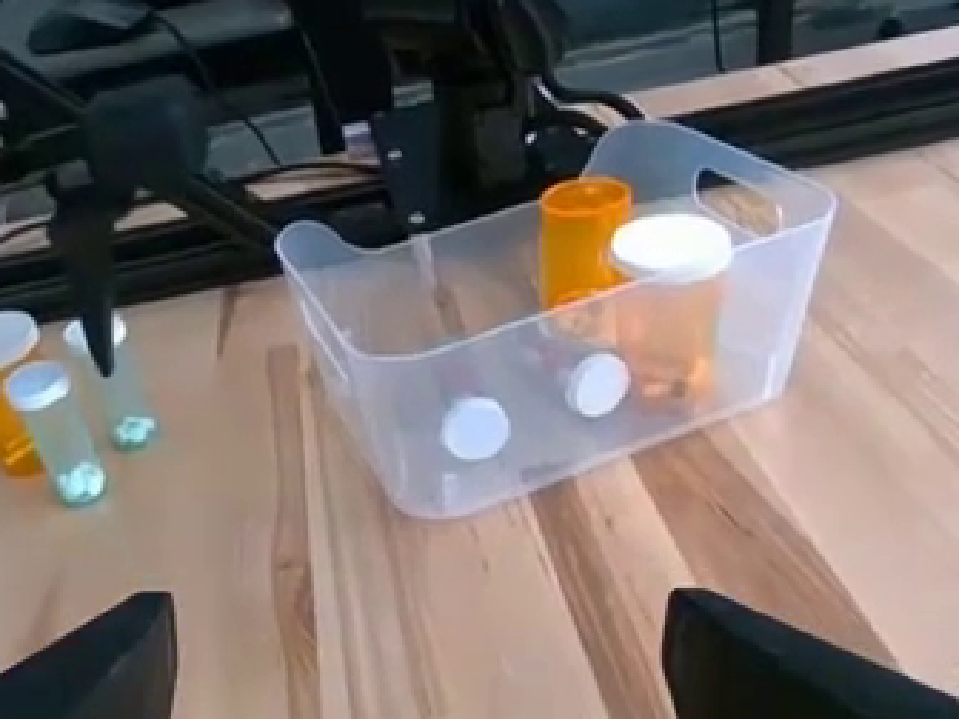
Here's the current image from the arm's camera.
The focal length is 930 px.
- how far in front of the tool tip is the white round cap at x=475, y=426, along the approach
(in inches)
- Approximately 8.7 inches.
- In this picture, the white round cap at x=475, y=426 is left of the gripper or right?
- Right.
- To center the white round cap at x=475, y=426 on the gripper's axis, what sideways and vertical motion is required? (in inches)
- Right 1.4 inches, then down 1.8 inches.
